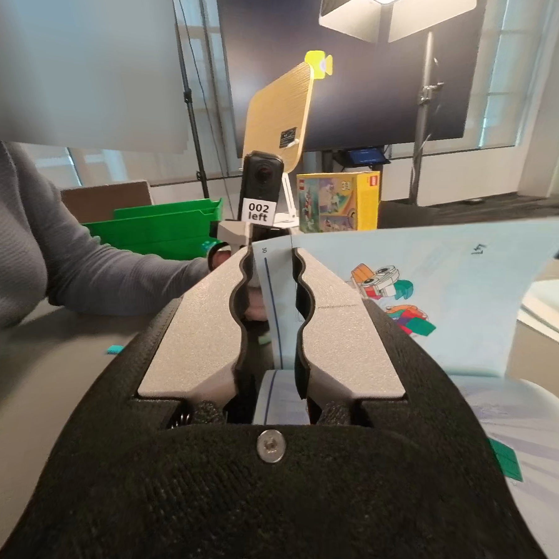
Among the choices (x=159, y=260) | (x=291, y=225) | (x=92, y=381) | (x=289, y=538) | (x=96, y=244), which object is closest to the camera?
(x=289, y=538)

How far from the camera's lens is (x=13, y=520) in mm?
139

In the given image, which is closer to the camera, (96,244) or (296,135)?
(96,244)

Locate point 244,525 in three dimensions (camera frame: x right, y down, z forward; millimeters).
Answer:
(-6, 40, 42)

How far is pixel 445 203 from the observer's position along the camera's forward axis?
155.34 inches

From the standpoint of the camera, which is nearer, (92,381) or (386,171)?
(92,381)

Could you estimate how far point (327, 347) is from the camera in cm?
7.7

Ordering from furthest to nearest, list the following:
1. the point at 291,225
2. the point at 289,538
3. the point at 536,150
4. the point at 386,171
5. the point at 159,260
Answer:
the point at 536,150 > the point at 386,171 > the point at 291,225 > the point at 159,260 > the point at 289,538

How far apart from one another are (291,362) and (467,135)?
491.7 centimetres

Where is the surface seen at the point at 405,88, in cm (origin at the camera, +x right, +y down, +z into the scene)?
(82.3, -125.1, 163.2)

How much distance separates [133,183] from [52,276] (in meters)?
2.805

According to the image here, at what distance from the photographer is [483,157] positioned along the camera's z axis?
384.0 centimetres

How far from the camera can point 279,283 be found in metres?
0.156

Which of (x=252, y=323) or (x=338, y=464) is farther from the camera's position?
(x=252, y=323)

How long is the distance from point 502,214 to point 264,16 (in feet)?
11.705

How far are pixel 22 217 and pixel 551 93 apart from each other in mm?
5902

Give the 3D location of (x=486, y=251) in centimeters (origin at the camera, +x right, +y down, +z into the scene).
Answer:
(11.6, -1.6, 14.4)

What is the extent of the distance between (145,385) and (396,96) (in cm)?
214.8

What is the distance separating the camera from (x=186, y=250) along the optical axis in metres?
0.507

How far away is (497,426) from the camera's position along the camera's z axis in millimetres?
142

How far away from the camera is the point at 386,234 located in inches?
5.64

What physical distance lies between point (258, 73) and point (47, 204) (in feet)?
5.118

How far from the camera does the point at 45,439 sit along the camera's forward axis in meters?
0.181
